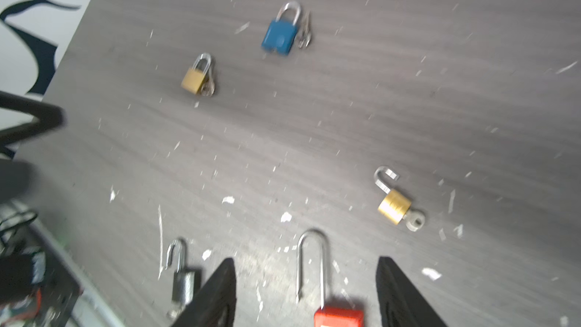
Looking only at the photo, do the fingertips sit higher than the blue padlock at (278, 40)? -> no
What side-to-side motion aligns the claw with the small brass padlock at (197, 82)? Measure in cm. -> 14.7 cm to the left
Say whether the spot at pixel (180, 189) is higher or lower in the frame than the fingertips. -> higher
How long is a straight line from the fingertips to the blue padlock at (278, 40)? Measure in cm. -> 25.3 cm
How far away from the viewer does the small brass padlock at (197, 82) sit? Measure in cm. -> 33.7 cm
